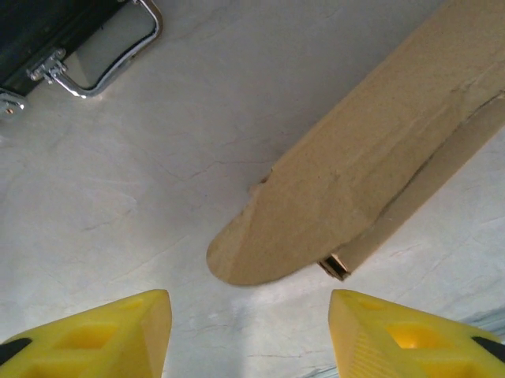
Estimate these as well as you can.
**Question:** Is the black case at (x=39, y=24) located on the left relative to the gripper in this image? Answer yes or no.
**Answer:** yes

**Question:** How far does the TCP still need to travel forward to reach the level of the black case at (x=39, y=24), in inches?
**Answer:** 7 in

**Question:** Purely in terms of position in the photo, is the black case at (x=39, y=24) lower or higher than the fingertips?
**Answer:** higher

